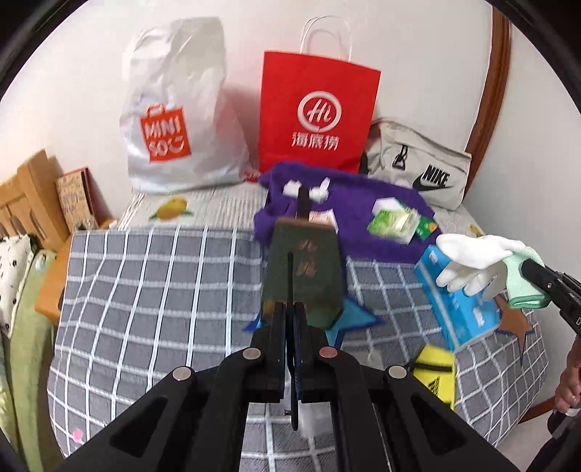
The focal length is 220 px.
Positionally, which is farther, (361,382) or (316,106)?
(316,106)

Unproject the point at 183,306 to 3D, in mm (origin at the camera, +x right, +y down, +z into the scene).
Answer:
(-124, 65, 242)

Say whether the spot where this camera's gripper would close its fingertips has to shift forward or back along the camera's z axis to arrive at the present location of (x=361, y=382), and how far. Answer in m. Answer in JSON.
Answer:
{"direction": "back", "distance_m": 0.069}

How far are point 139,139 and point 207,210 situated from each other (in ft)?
0.618

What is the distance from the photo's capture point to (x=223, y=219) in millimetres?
357

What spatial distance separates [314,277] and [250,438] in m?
0.172

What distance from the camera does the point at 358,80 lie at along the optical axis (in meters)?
0.315

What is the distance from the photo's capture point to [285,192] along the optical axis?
406mm

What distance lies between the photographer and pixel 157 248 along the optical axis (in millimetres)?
279

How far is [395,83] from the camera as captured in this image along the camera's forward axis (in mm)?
409

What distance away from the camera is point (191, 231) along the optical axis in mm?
301

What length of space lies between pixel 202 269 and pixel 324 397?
0.246 m

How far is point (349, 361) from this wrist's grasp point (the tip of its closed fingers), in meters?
0.062

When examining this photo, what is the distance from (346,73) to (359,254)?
0.336 meters

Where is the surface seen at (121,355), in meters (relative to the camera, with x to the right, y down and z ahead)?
(-0.188, 0.118, 0.182)

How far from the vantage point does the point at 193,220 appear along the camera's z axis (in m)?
0.344

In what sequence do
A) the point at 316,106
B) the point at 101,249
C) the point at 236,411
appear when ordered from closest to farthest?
the point at 236,411
the point at 101,249
the point at 316,106

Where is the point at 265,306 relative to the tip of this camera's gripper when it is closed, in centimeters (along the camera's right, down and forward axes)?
(-2.0, 1.7, 7.9)

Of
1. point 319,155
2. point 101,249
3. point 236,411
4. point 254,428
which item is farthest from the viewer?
point 319,155

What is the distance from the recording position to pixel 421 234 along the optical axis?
0.364 meters

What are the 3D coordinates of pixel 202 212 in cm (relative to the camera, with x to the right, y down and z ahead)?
(-14.5, -6.8, 36.2)

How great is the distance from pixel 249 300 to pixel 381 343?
0.170 m

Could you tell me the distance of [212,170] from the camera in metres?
0.374

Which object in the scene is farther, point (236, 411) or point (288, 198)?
point (288, 198)

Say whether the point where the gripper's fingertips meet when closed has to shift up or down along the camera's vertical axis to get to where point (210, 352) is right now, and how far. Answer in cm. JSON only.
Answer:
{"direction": "down", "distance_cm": 7.2}

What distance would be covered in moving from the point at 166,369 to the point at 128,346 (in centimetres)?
5.8

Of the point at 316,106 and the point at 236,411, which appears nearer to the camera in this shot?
the point at 236,411
